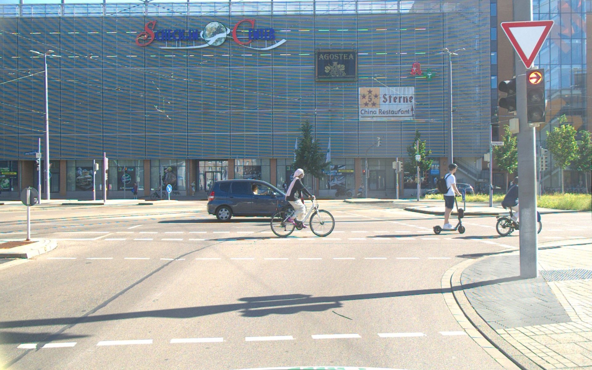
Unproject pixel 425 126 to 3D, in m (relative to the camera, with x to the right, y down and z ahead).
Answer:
(15.53, -6.63, 62.32)

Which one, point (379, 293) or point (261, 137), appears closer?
point (379, 293)

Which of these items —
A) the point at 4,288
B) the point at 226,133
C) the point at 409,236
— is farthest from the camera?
the point at 226,133

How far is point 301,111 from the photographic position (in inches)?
2463

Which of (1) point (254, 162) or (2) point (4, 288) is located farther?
(1) point (254, 162)

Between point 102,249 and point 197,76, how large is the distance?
5448cm

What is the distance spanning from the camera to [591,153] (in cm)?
5616

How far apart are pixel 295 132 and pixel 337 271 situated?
54.2 m

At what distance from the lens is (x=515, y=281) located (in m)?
7.70

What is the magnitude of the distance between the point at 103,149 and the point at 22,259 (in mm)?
57510

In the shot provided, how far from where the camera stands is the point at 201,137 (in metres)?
62.7

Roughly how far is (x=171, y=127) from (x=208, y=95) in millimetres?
6051

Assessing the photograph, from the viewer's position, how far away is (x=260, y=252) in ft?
35.5

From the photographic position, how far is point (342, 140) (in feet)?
205

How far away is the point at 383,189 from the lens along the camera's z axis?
213 ft

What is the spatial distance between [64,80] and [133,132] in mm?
11179

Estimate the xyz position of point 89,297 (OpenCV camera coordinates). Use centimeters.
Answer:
(-277, 144, 654)

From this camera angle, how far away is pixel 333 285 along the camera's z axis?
24.8ft

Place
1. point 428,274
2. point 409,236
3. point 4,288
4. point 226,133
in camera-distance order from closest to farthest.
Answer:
point 4,288 < point 428,274 < point 409,236 < point 226,133

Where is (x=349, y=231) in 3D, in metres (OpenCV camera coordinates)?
(1.49, 1.43, 15.18)

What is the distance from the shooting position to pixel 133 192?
179ft

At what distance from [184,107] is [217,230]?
50.5 m

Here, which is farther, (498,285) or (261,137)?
(261,137)
